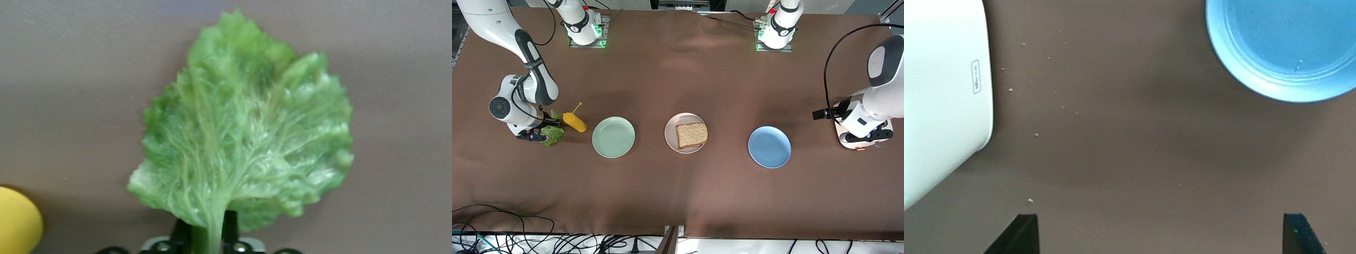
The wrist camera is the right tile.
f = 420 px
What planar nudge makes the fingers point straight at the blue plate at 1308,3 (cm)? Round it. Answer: 13 right; 10 up
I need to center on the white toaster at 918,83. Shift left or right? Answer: left
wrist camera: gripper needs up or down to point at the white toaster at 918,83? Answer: up
